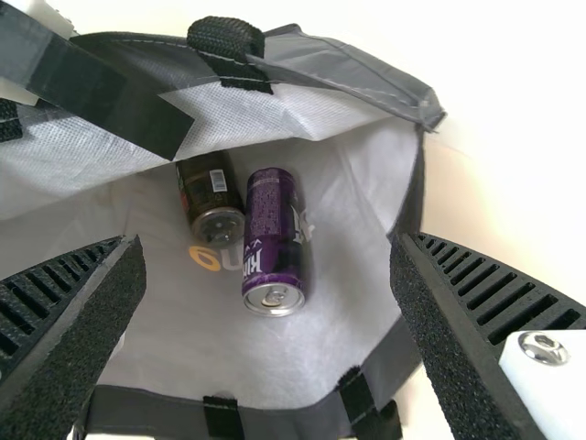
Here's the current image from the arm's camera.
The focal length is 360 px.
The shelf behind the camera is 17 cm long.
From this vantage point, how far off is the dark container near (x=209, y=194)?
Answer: 386 mm
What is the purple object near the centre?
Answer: A drink can
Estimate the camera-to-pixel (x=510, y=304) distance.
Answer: 77 mm
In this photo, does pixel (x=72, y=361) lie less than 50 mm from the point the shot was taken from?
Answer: no
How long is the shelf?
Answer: The shelf is 17 cm long.
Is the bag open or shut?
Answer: The bag is open.
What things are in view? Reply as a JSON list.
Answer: ["purple can", "dark can", "grey and black fabric bag", "black gripper fingers"]
